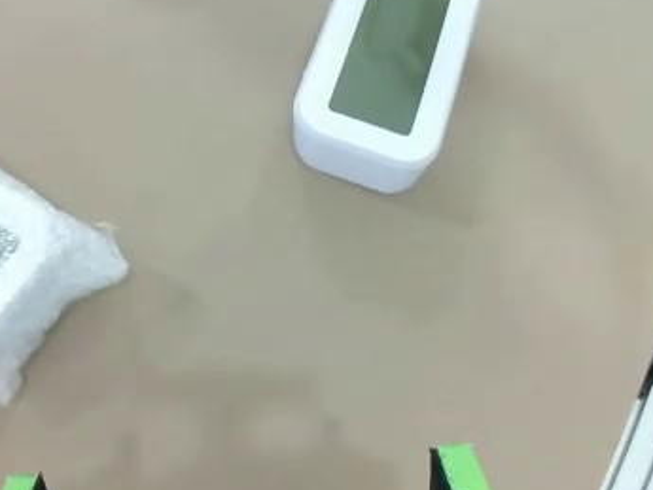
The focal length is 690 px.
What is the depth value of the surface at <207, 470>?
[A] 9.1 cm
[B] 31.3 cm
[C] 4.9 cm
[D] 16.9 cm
[B]

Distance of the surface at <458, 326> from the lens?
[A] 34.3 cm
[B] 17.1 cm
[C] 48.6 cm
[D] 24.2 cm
[A]

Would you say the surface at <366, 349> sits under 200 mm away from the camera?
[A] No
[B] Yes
[A]

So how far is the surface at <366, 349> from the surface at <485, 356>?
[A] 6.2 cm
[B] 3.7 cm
[A]

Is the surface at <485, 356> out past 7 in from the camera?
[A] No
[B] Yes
[B]

